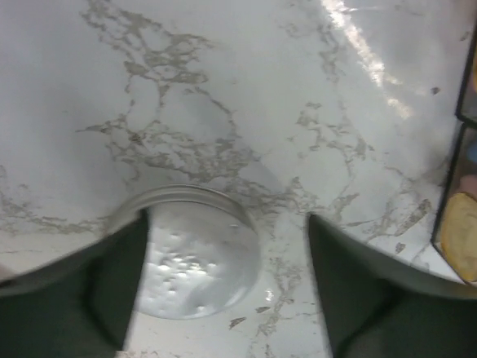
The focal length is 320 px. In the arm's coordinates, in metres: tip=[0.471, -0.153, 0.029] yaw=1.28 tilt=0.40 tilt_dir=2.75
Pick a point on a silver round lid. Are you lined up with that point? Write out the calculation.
Silver round lid: pixel (204, 260)
Where the gripper would land: (225, 207)
Error right in the picture: about -0.011 m
Error up in the picture: about -0.032 m
Picture right, in the arm's axes = (cos(yaw), sin(yaw)) = (cos(1.28), sin(1.28)) = (0.287, 0.958)
Picture up, in the arm's axes = (-sin(yaw), cos(yaw)) = (-0.958, 0.287)
Move = error right * picture right + error up * picture up = -0.011 * (0.287, 0.958) + (-0.032) * (-0.958, 0.287) = (0.027, -0.020) m
Goal = tip + move = (0.471, -0.153) + (0.027, -0.020) = (0.498, -0.173) m
Distance to move = sqrt(0.027^2 + (-0.020)^2) = 0.034 m
Lined up (within 0.02 m)? 0.034 >= 0.02, so no
